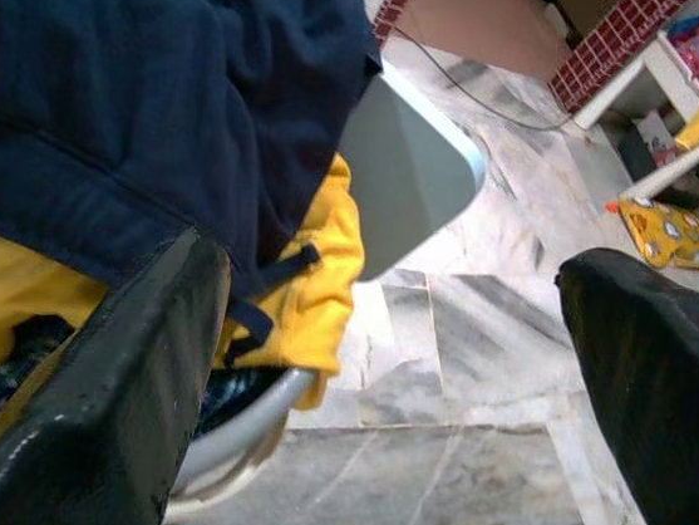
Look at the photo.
From this vantage point, how far off is the spot at (x=162, y=157)? -> about 22.9cm
From this vantage point, how far off is the spot at (x=62, y=270)? -> about 23.1cm
From this vantage point, how far off is the spot at (x=694, y=417)? -> about 6.3cm
From this vantage point, how far off is the spot at (x=26, y=253)? -> about 21.6cm
